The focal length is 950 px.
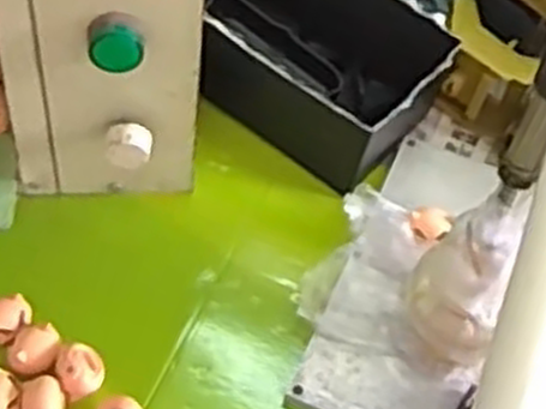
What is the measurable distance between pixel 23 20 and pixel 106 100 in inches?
2.61

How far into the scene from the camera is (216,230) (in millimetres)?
577

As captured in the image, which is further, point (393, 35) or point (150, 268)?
point (393, 35)

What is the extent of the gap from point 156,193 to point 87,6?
0.510 ft

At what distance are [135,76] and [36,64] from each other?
0.051 meters

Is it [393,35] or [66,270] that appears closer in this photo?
[66,270]

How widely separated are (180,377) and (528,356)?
32.1cm

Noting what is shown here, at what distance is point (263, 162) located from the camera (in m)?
0.600

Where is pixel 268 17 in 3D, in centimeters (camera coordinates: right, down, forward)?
(-0.4, -12.5, 64.0)

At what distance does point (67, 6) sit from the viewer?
0.453 meters

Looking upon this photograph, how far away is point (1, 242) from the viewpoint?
1.808ft

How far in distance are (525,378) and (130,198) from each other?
15.21 inches

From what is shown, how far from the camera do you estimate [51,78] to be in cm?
48.9

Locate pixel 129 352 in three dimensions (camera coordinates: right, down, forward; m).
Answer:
(-0.081, 0.083, 0.528)

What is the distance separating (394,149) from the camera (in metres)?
0.614

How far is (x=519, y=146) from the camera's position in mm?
623

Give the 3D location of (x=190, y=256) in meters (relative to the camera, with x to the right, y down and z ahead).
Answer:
(-0.050, 0.031, 0.567)

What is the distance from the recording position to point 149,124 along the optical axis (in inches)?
20.62

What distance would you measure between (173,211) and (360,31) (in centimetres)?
17.7

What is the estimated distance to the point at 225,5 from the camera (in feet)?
2.096
